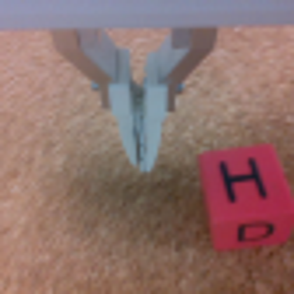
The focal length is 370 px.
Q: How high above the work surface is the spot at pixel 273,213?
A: Its height is 3.2 centimetres.
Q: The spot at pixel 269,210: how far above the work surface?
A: Its height is 3.3 centimetres.
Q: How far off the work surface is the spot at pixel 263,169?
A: It's 3.3 centimetres up.
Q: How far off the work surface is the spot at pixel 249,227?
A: Its height is 2.3 centimetres.
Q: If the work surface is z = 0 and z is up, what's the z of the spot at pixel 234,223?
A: Its height is 3.0 centimetres.
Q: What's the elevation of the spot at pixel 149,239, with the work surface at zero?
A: Its height is 0.0 centimetres.
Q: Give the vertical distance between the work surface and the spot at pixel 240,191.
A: Its height is 3.3 centimetres.
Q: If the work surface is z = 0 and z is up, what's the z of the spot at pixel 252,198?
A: It's 3.3 centimetres up.
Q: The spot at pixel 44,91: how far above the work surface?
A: It's 0.0 centimetres up.
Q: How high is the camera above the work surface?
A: The camera is at 17.9 centimetres.
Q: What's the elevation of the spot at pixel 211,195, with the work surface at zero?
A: Its height is 3.3 centimetres.
